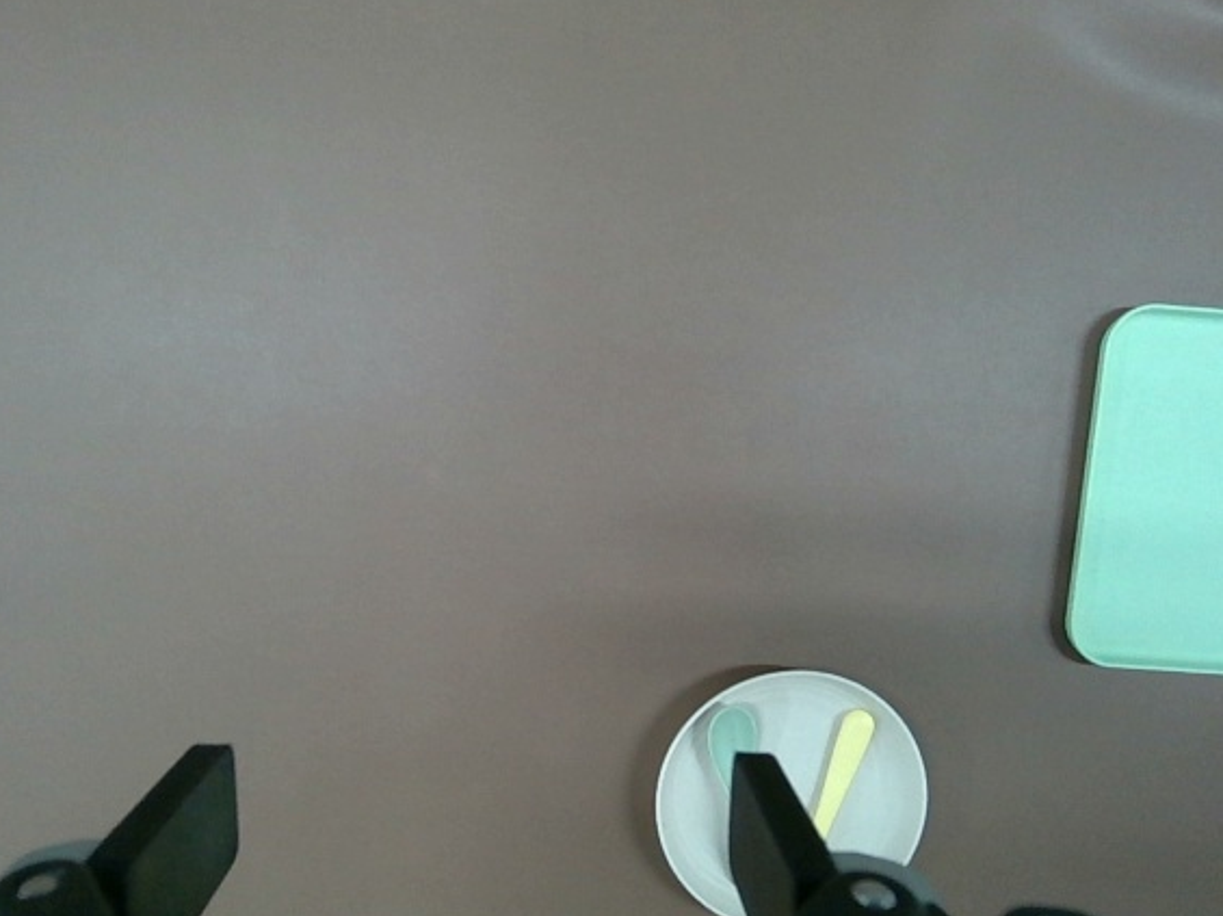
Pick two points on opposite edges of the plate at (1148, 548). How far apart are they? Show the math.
Real size ~ 26.7 cm
Edge pixels: (1143, 306), (1143, 668)
Size in pixels = 668 - 306 = 362 px
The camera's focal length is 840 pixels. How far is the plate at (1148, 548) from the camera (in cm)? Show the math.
Distance = focal length * real size / size in pixels = 840 * 26.7 / 362 = 62.0 cm
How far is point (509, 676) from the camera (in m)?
0.616
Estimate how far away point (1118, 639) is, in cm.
61.9
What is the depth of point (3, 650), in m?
0.605
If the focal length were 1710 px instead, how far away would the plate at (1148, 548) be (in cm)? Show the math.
Distance = focal length * real size / size in pixels = 1710 * 26.7 / 362 = 126.1 cm
